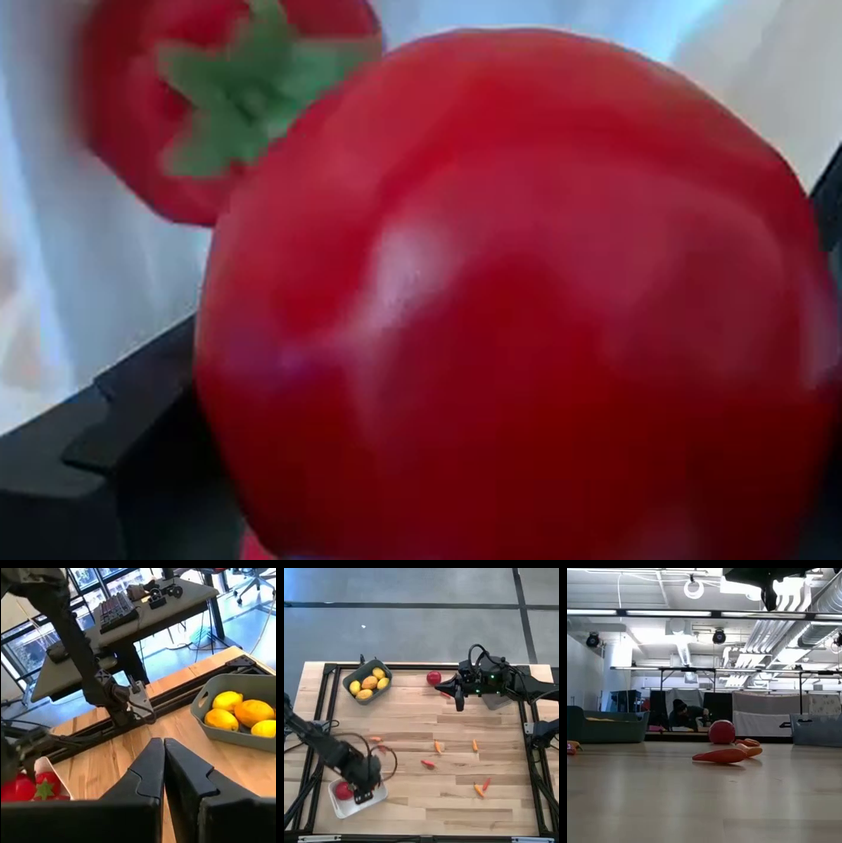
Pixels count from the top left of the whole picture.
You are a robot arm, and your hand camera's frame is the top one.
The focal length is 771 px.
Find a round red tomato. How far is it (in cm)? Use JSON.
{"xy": [513, 316], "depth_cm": 6.5}
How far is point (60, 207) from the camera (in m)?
0.213
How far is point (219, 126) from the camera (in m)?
0.146
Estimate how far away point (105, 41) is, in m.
0.145
